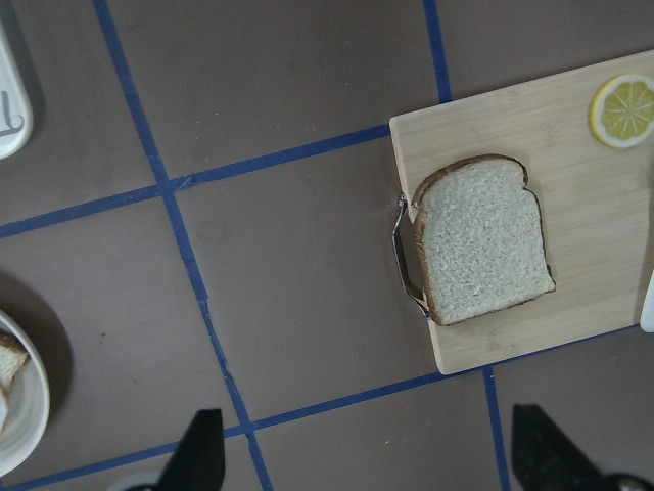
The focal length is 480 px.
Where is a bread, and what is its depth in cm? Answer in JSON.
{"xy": [477, 230], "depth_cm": 38.7}
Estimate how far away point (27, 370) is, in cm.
40.8
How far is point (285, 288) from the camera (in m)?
0.415
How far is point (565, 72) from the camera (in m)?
0.371
